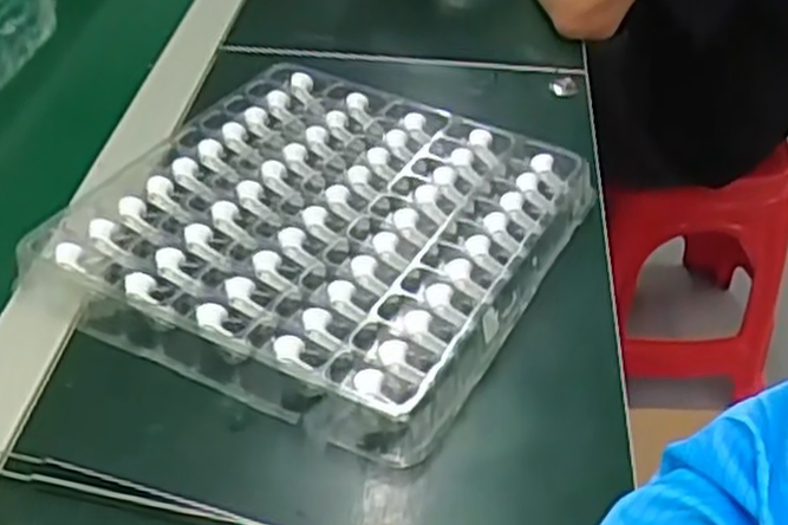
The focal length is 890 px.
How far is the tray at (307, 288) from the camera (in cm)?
53.7
